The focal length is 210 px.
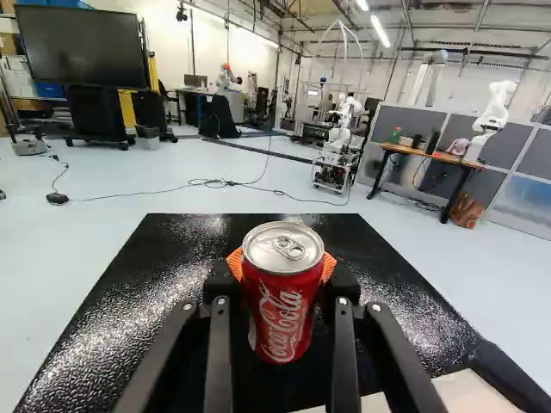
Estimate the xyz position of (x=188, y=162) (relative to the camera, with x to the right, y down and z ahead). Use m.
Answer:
(-1.504, -0.856, 3.260)

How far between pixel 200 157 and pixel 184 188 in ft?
4.424

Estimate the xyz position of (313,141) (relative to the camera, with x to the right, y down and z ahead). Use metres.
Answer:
(0.855, -2.123, 5.855)

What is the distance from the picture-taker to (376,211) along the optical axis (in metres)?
2.544

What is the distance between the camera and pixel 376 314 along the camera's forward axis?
4.64 inches

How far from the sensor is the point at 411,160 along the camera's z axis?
2939mm

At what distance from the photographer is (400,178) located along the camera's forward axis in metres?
3.090

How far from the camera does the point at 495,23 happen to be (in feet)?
15.890

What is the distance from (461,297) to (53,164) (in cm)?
451.5

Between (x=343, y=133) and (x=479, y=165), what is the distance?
1473 mm

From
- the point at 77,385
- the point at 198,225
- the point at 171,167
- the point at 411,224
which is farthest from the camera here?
the point at 171,167

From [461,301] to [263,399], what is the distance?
1774mm

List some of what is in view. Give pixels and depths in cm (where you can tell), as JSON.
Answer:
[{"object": "red drink can", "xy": [281, 314]}, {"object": "wooden-topped desk", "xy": [426, 155], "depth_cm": 235.5}]

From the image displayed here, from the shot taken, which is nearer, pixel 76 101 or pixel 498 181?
pixel 498 181

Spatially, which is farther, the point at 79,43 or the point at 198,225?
the point at 79,43

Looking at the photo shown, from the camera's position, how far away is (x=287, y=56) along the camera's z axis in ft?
23.948

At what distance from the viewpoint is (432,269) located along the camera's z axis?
5.448 feet

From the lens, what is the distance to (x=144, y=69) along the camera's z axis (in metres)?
2.773
